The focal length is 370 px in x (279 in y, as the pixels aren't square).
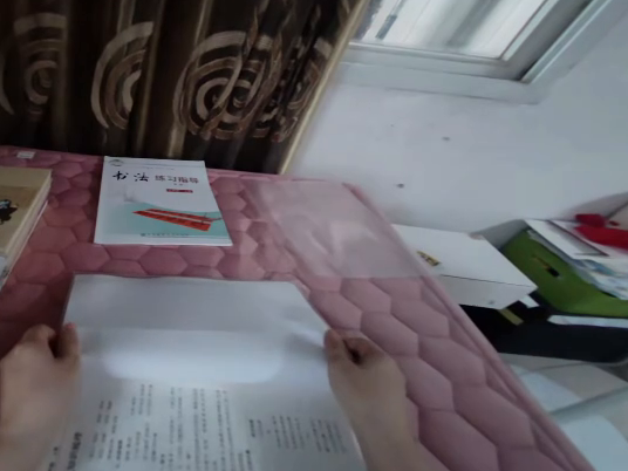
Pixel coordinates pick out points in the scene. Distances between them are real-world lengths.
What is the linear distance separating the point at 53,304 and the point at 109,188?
30.2 centimetres

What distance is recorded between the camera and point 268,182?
78.2 centimetres

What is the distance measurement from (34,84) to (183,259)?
1.590 ft

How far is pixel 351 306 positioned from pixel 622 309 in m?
1.159

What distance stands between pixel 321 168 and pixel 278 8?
0.625m

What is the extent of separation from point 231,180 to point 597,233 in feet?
4.036

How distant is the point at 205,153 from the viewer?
0.720m

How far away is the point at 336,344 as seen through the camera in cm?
46.1

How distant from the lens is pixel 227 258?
0.563 m

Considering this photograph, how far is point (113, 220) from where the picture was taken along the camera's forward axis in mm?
529

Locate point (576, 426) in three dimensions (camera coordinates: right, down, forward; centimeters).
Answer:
(66.4, 69.1, 160.6)

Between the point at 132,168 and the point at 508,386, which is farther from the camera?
the point at 132,168

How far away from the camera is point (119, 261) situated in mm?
478

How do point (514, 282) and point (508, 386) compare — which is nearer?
point (508, 386)

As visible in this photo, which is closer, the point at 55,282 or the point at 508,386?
the point at 55,282

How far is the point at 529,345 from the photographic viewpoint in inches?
67.47

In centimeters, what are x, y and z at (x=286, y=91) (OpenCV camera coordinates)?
(-3.8, -35.5, 68.5)

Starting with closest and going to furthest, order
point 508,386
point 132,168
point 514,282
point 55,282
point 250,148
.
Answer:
point 55,282 → point 508,386 → point 132,168 → point 250,148 → point 514,282

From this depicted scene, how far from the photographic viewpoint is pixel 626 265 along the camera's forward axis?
148.5cm

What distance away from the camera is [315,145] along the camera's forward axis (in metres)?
1.025

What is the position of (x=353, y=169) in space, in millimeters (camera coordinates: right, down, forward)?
(104, -245, 1136)

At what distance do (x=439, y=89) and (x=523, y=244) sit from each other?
84.7 cm

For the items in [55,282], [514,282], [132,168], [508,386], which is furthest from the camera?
[514,282]
